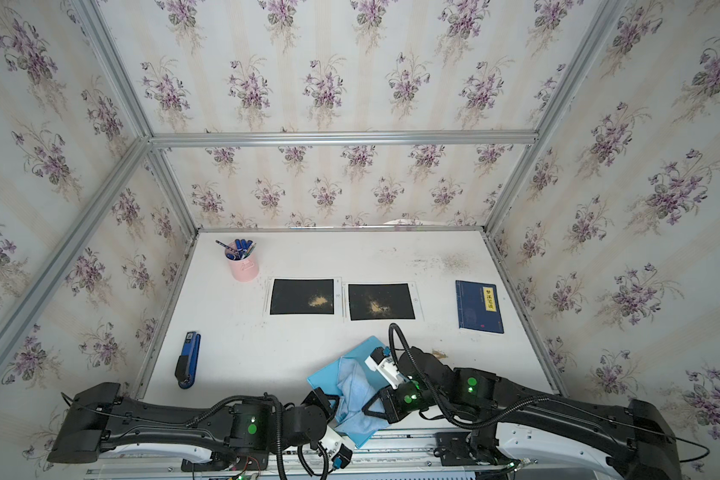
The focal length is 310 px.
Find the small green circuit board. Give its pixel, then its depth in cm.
(241, 479), 71.2 cm
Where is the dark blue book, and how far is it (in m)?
(479, 309), 1.003 m
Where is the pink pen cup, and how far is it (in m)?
(245, 269), 1.019 m
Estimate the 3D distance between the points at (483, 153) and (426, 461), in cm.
93.6
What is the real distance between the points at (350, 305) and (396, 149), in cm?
54.0
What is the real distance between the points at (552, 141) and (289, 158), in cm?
82.8
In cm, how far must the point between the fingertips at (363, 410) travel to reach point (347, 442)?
8.2
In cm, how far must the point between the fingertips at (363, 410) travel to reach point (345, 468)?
12.2
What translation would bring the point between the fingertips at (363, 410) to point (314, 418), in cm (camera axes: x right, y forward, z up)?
-10.1, -15.8, 6.2
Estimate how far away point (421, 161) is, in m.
1.082
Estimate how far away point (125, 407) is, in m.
0.470
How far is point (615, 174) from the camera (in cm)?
76.9
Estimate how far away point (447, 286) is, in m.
1.070
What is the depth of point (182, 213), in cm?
116.5
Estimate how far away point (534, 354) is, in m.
0.923
